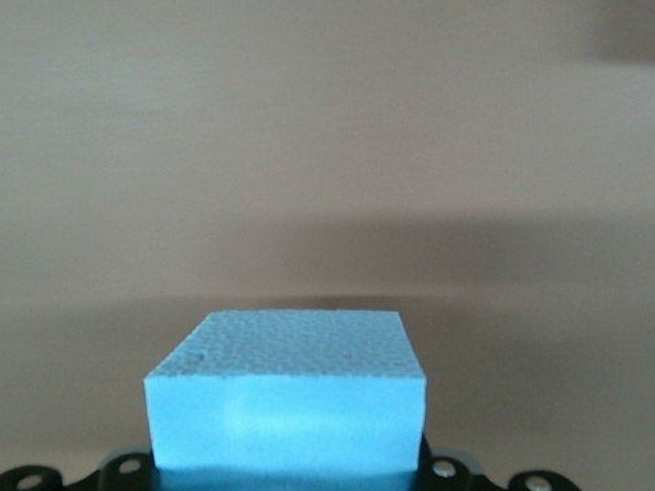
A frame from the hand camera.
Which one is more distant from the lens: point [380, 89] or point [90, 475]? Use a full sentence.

In this photo, of point [380, 89] and point [90, 475], the more distant one is point [380, 89].

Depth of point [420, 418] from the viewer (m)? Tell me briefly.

The distance from the camera to point [420, 418] is 0.110 metres.

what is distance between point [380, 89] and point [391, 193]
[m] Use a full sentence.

Point [391, 193] lies at a distance from point [380, 89] of about 0.045 metres.

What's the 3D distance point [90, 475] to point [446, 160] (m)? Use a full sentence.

The direct distance between point [90, 475] and point [446, 160] works out to 0.171 metres.

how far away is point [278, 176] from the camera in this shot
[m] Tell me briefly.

Along the camera's viewing axis, point [278, 176] is 0.221 metres out.

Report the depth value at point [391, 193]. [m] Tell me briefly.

The camera sees point [391, 193] at a depth of 0.222 metres.

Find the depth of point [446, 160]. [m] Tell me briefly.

The scene depth at point [446, 160] is 0.220 metres.

